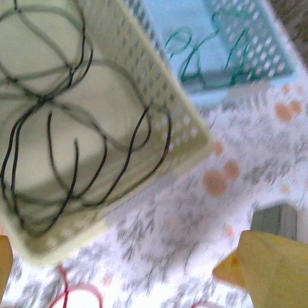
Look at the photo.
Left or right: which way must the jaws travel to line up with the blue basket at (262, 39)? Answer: right
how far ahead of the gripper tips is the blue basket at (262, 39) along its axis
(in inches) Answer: 13.4
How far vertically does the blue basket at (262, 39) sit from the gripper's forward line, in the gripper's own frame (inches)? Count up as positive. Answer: 2.6
